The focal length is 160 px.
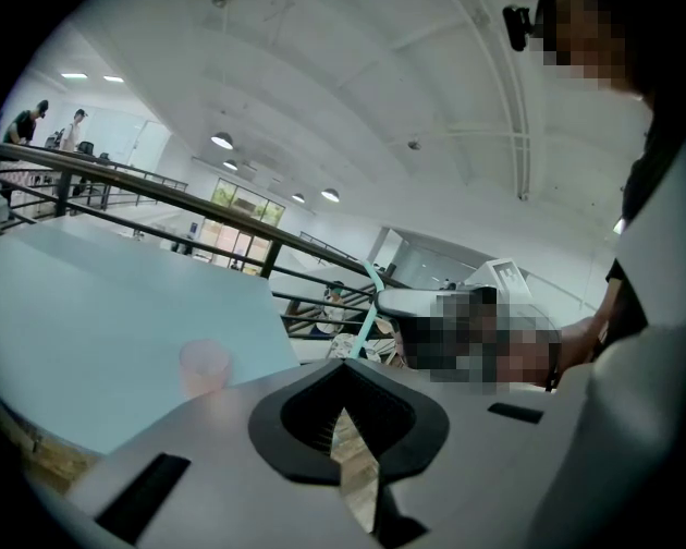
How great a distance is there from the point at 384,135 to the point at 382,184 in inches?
73.02

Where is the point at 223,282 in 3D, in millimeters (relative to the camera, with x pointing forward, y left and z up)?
(605, 504, -33)

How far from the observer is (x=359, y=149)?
352.2cm

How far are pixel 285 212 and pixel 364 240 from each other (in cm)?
388.4

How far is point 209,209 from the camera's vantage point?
674 millimetres

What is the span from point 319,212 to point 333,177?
1.920 m

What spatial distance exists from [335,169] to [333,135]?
1462 mm

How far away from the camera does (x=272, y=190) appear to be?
242.09 inches

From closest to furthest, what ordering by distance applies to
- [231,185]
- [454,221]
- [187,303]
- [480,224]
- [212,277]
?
[187,303] < [212,277] < [480,224] < [454,221] < [231,185]

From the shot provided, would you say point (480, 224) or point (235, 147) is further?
point (235, 147)

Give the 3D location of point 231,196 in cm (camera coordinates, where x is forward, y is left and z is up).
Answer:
(557.4, 451.8, 319.2)

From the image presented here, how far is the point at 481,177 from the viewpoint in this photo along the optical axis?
2.469 m

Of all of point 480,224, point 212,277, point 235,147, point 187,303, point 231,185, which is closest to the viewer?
point 187,303

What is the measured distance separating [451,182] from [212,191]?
7982 millimetres

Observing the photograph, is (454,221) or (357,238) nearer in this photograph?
(454,221)

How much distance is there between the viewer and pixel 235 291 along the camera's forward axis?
23.61 inches

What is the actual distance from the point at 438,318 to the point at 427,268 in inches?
209.05

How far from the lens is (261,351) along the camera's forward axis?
1.280 ft

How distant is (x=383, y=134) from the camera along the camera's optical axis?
9.087 feet

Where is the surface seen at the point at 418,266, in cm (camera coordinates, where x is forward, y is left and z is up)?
(504.8, -244.1, 26.8)

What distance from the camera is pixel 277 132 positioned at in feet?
11.728

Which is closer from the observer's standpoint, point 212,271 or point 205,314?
point 205,314

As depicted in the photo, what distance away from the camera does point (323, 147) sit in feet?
12.611
